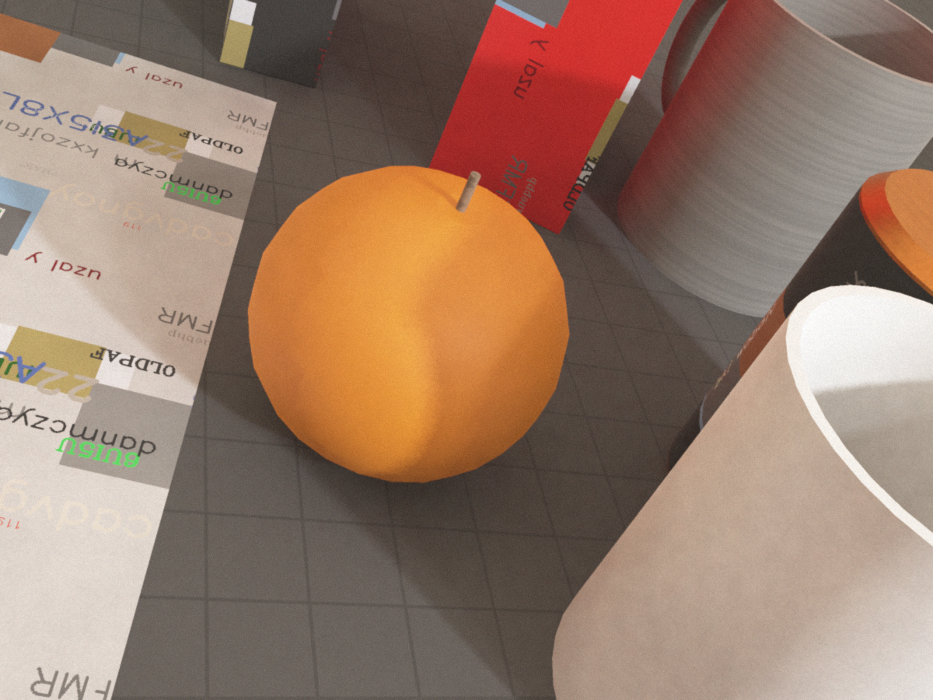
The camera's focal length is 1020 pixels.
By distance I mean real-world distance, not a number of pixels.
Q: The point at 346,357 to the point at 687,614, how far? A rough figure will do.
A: about 91 mm
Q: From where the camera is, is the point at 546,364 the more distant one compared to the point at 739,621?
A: yep
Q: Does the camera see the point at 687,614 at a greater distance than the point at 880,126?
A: nope
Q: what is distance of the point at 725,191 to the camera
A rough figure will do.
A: about 376 mm
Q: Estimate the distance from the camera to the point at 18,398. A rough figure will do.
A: about 251 mm
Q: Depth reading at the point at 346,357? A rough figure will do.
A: about 227 mm
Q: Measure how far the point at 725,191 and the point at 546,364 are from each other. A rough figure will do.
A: about 165 mm
